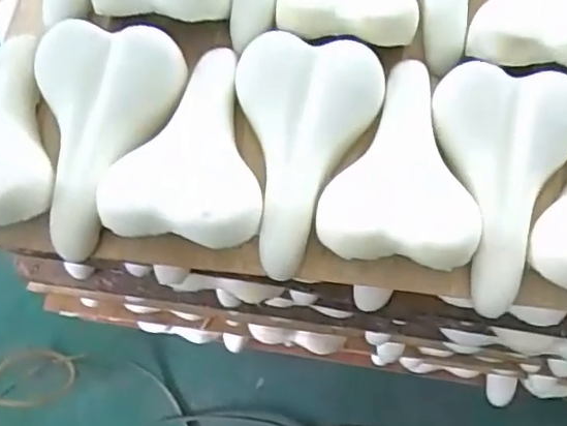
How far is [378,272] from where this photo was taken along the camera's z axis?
667 mm

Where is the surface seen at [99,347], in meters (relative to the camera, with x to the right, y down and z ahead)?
(-0.384, 0.282, 1.331)

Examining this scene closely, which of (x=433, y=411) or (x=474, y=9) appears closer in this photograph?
(x=474, y=9)

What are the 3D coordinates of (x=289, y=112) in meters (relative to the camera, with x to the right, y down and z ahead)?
(0.007, -0.107, 0.668)

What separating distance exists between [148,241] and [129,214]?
59 millimetres

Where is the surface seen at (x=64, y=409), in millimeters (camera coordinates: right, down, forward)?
(-441, 397, 1289)

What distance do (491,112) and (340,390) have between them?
847mm

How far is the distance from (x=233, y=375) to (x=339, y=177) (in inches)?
32.40

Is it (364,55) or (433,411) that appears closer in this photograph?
(364,55)

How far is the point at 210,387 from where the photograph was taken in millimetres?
1359

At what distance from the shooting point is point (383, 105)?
2.288 ft

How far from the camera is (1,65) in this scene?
727 millimetres

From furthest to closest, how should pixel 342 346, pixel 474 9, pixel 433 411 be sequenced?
pixel 433 411
pixel 342 346
pixel 474 9

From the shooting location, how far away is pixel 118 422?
1.306 m

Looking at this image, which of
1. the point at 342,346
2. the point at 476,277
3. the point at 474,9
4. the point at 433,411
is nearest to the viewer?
the point at 476,277

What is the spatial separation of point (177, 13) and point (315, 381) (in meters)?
0.881

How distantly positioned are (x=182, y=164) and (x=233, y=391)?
0.827 meters

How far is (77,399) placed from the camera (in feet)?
4.273

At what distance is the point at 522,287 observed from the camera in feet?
2.067

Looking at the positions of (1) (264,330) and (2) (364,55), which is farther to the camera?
(1) (264,330)

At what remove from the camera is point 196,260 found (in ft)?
2.203

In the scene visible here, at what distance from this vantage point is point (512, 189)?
2.097 ft

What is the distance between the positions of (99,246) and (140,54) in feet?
0.713
